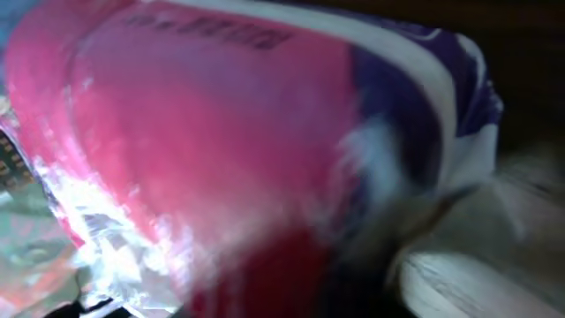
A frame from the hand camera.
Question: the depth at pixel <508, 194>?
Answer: Its depth is about 60 millimeters.

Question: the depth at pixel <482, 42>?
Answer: Its depth is about 51 millimeters.

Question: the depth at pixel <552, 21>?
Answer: Its depth is about 45 millimeters.

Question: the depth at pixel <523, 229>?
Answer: Its depth is about 61 millimeters.

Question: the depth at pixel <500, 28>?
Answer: Its depth is about 49 millimeters.

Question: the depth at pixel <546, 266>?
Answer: Its depth is about 62 millimeters.

